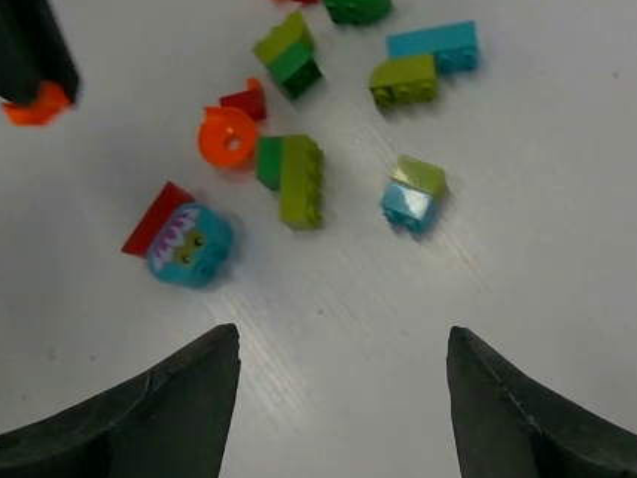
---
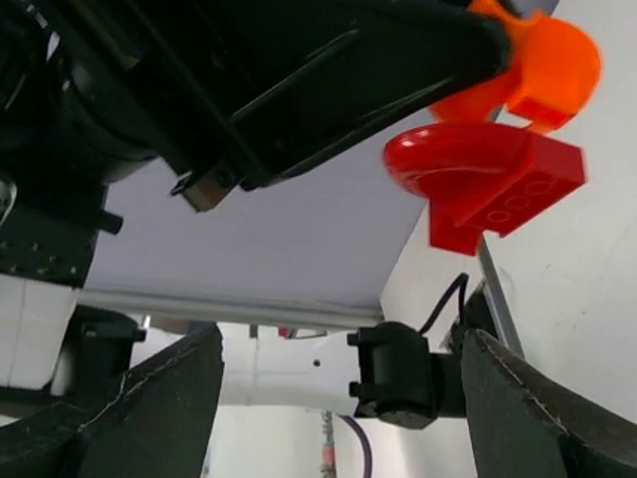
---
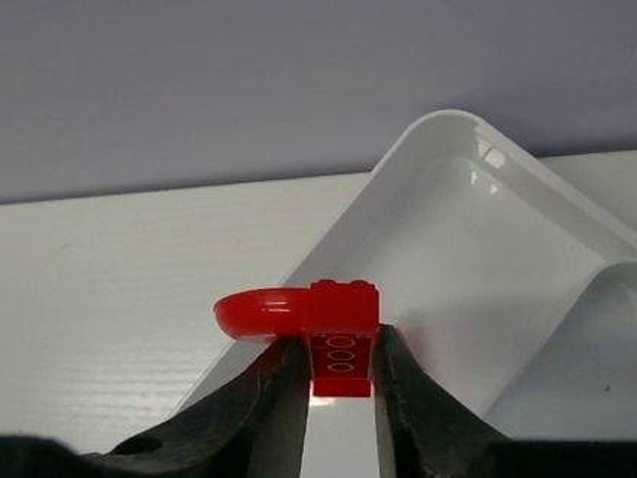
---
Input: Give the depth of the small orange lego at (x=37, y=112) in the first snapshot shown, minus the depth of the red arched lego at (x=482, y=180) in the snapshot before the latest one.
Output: 0.069 metres.
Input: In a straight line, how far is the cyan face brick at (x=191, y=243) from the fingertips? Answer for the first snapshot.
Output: 0.297 metres.
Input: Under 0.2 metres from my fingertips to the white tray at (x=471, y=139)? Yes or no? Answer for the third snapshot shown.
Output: Yes.
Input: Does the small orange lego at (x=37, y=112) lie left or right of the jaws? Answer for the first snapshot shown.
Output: Left.
